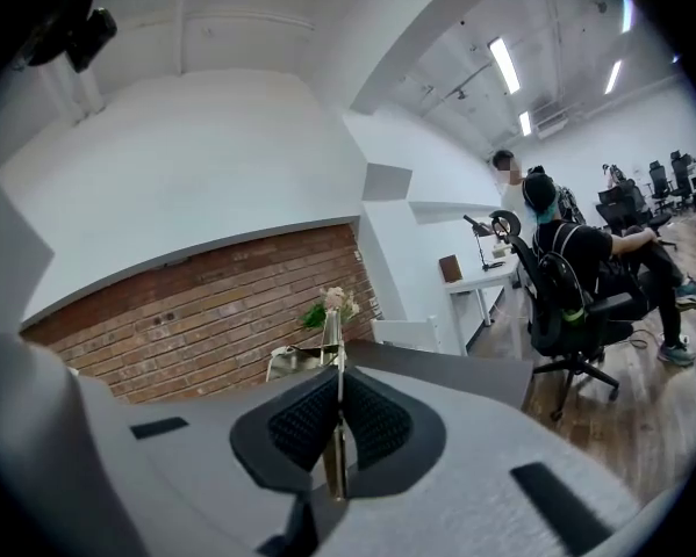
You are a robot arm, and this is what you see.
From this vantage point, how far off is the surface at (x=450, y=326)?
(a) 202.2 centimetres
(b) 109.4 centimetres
b
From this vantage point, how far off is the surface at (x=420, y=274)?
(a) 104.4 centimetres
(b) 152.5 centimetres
a
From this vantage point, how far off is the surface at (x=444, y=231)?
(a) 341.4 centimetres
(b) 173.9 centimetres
b
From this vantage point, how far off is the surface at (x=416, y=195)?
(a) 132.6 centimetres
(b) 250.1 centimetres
a
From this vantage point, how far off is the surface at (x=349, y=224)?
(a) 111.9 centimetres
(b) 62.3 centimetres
a
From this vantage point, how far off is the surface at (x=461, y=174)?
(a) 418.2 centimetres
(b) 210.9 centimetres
b
